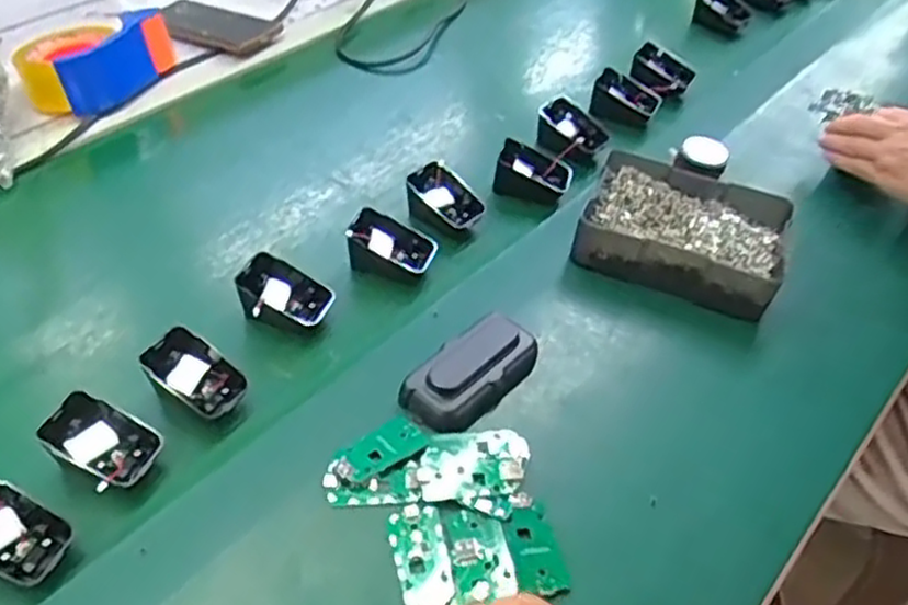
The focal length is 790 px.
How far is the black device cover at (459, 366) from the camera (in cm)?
55.1
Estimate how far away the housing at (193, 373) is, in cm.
53.4
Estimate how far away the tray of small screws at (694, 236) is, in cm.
65.3
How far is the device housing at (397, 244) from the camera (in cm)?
63.6
